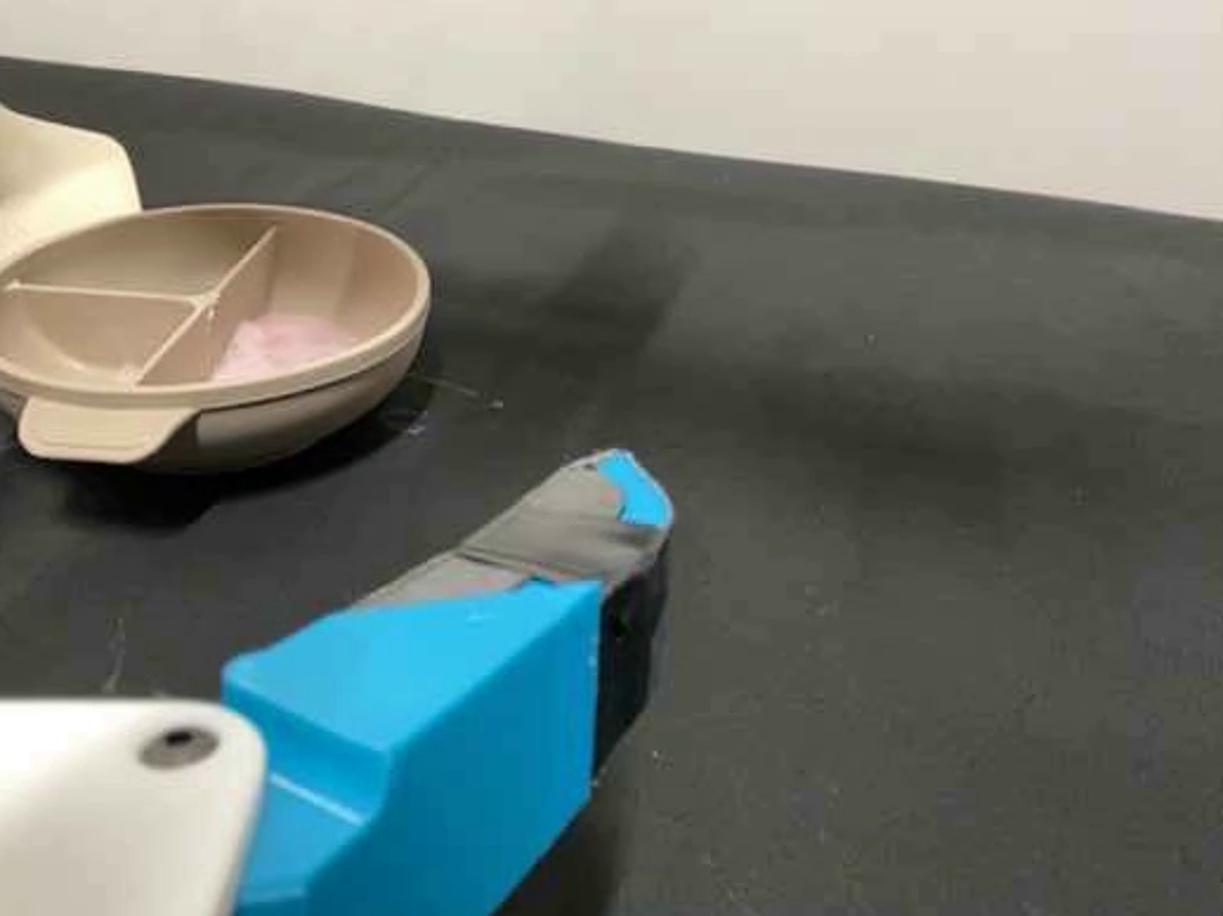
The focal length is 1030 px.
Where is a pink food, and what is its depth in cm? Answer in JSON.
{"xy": [277, 343], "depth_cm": 43.0}
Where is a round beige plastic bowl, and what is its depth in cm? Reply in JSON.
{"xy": [97, 336], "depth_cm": 41.6}
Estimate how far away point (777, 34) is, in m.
0.62
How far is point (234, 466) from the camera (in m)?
0.36
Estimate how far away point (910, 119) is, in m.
0.61
